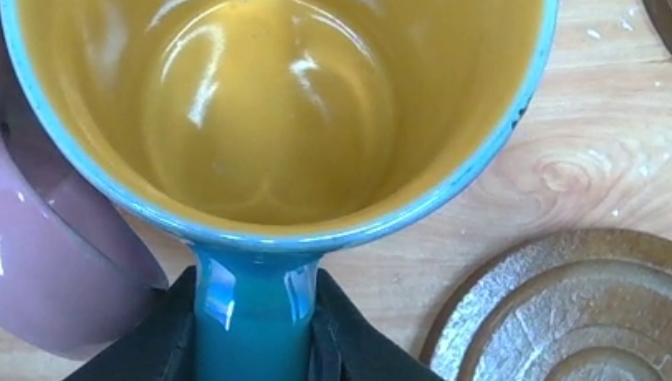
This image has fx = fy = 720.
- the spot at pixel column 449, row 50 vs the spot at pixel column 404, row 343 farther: The spot at pixel column 404, row 343
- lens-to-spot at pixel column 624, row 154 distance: 230 mm
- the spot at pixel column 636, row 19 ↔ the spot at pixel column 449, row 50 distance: 127 mm
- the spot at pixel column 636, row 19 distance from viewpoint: 235 mm
